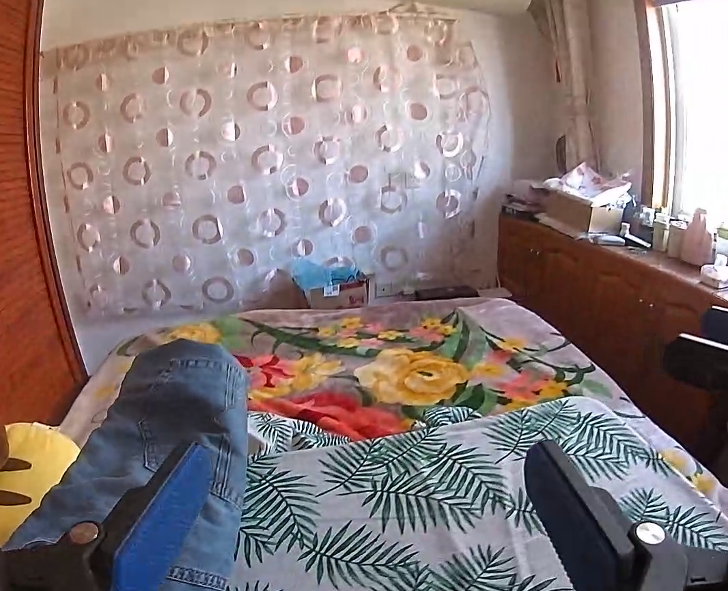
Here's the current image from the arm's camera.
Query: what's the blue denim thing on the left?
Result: a pair of jeans
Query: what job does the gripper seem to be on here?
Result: probably folding or tidying laundry
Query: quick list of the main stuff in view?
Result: bed, floral blanket, leaf-print fabric, jeans, wooden cabinets, bottles, boxes, curtain, window, yellow item, gripper jaws
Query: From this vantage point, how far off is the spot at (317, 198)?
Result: 1.96 m.
